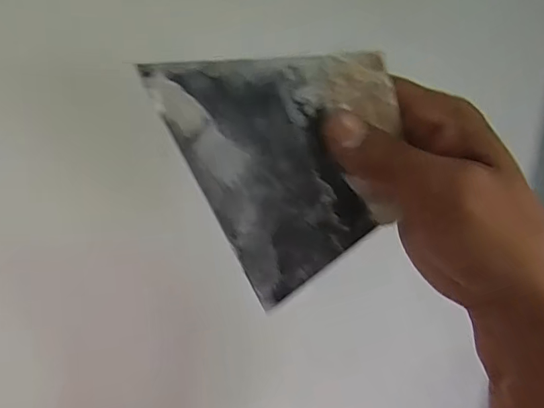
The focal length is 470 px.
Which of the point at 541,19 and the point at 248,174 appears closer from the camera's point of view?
the point at 248,174

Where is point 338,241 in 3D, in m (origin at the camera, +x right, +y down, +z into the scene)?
(0.034, 0.020, 0.242)

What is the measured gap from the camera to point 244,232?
0.231m

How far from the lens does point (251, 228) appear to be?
9.08 inches

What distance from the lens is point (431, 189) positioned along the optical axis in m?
0.185

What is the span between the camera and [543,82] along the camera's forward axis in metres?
1.132

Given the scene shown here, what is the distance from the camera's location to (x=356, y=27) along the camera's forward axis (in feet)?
5.060

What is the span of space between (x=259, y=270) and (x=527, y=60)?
117.9 cm

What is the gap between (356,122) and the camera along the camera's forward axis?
20.4cm

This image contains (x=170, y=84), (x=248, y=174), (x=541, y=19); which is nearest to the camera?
(x=170, y=84)

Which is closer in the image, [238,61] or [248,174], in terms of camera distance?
[238,61]

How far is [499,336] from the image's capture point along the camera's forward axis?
0.768 ft

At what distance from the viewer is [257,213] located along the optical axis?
22.7 cm

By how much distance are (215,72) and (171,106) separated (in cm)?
2.4

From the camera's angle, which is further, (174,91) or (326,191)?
(326,191)

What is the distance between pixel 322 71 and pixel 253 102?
32 mm

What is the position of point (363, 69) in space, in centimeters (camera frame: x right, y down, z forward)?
(3.9, -5.8, 20.0)

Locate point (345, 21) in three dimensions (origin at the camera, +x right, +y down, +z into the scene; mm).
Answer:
(253, -630, 1602)

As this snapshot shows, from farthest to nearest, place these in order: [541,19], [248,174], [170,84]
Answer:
[541,19] > [248,174] > [170,84]

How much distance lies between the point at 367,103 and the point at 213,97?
0.224ft

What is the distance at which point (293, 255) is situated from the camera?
9.52 inches

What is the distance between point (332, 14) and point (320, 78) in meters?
1.569
